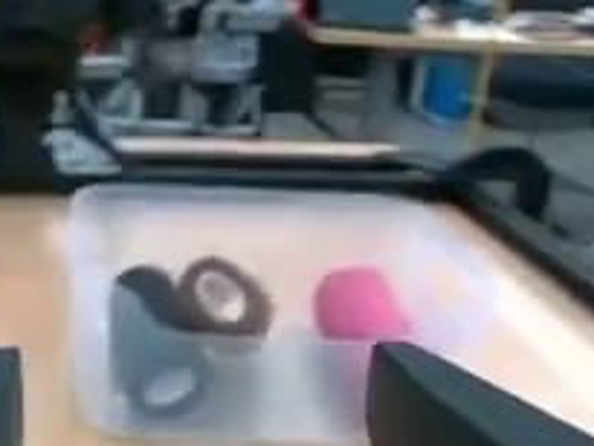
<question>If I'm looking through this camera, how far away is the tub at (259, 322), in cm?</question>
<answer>The scene depth at the tub at (259, 322) is 42.3 centimeters.</answer>
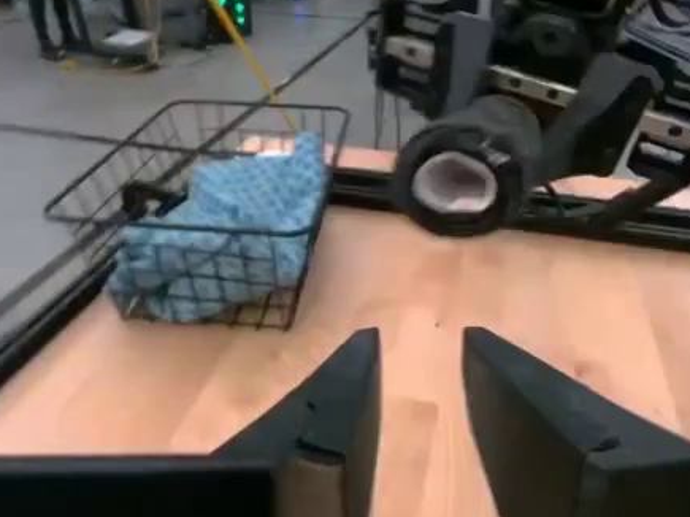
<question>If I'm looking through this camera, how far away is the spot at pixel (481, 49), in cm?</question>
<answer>The scene depth at the spot at pixel (481, 49) is 24.0 centimeters.</answer>
